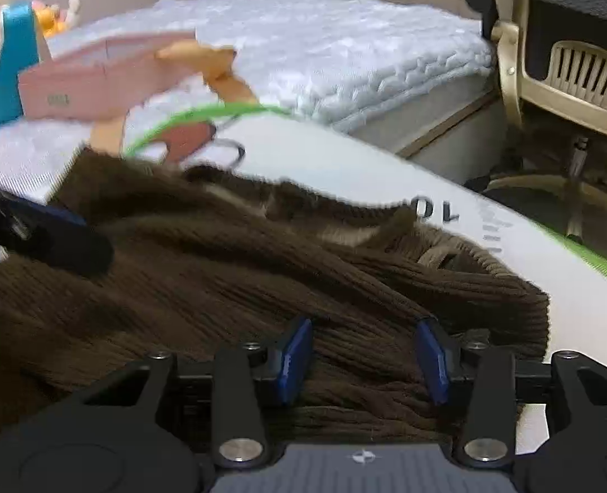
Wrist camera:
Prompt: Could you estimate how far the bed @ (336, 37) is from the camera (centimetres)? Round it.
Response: about 72 centimetres

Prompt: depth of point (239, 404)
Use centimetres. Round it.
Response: about 7 centimetres

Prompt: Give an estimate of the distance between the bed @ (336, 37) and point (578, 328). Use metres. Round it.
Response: about 0.71 metres

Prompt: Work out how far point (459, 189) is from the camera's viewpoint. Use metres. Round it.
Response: about 0.26 metres

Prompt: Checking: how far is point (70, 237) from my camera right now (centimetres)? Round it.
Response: about 14 centimetres

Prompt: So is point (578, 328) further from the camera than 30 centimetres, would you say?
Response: no

